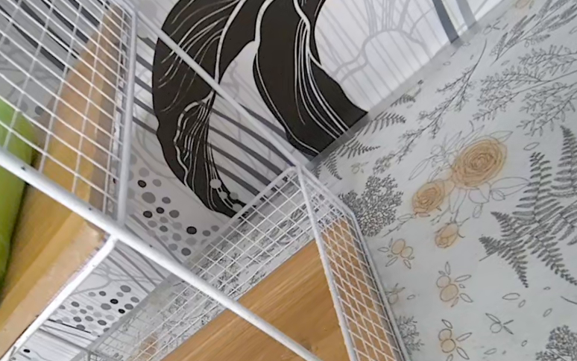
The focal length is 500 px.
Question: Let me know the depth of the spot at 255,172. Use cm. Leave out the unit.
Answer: 57.2

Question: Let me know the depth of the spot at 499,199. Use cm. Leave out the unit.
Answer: 37.2

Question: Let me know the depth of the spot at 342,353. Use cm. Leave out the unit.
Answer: 37.0

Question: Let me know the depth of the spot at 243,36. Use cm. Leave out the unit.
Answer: 48.6

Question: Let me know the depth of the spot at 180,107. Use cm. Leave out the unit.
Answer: 51.6

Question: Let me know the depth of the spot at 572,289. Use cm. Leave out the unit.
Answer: 30.8

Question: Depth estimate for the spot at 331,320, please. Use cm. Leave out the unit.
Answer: 39.4

